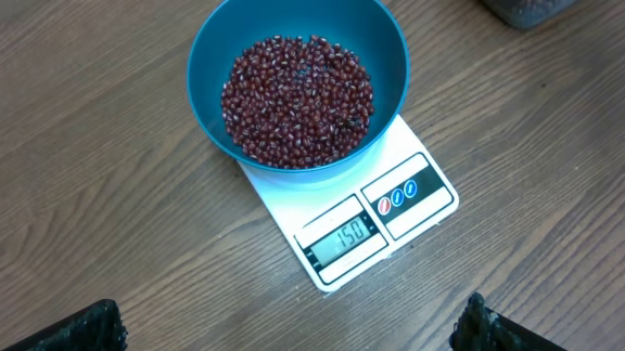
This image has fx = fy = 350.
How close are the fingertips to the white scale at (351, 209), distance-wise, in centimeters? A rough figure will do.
23 cm
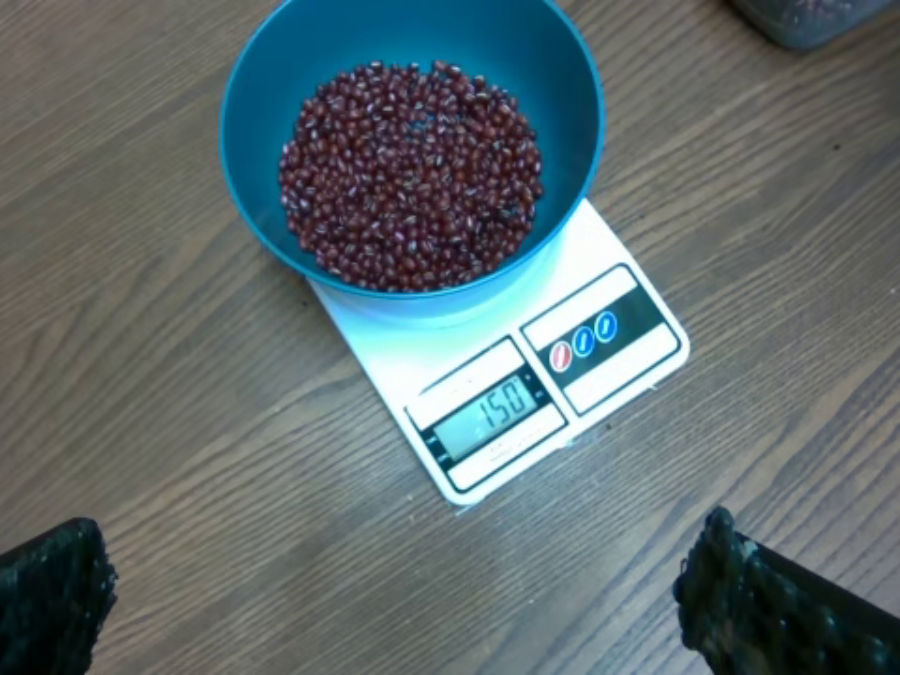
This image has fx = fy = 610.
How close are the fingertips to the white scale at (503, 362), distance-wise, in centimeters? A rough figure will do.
23 cm
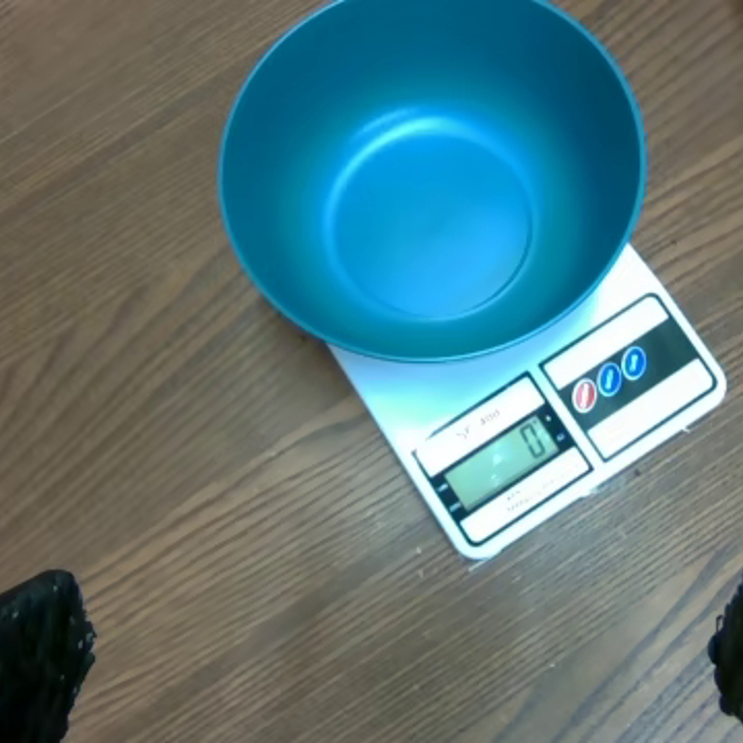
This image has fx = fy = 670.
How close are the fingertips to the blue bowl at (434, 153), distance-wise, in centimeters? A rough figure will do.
28 cm
